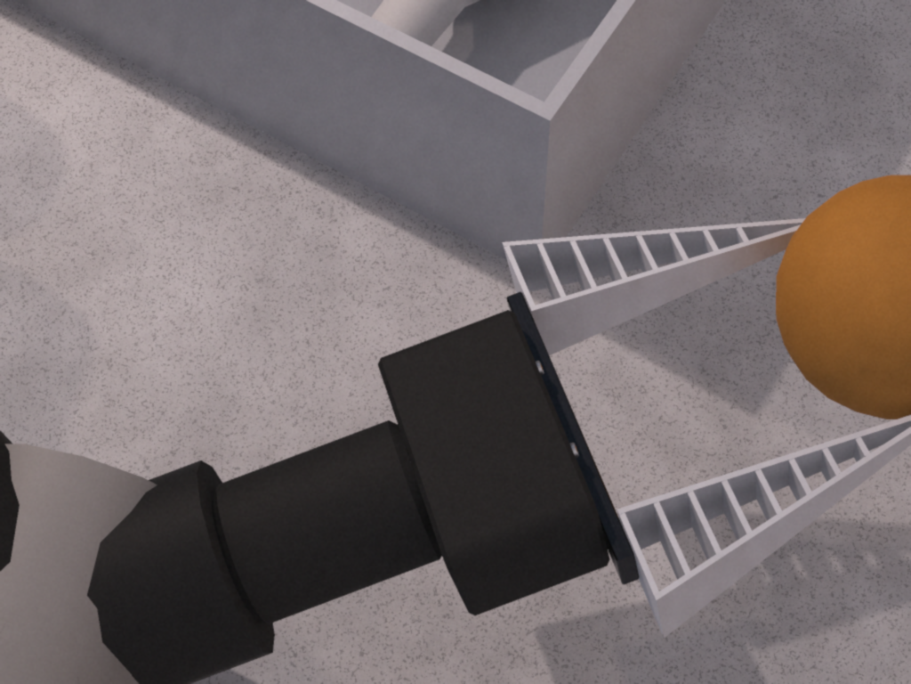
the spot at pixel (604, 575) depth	570 millimetres
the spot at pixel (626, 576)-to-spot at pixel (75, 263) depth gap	191 millimetres
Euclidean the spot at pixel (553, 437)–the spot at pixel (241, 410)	199 millimetres
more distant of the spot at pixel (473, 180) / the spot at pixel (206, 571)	The spot at pixel (473, 180)
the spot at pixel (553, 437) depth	450 millimetres
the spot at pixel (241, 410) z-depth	606 millimetres
